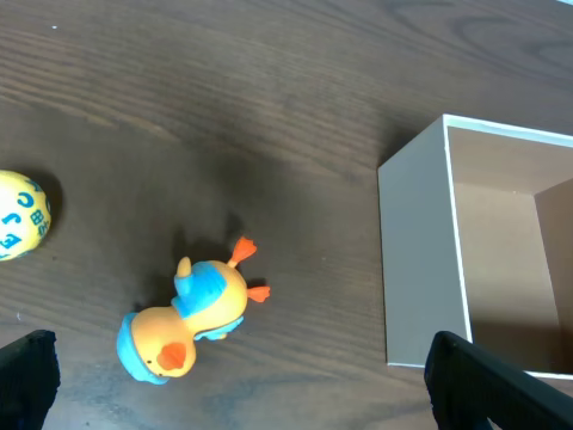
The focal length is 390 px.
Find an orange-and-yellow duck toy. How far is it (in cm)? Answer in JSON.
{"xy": [160, 330], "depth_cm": 26.0}
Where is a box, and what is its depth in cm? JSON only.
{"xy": [498, 190], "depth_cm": 40.4}
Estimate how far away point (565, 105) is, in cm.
47.0
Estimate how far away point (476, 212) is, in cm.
39.0
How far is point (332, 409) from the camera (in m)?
0.310
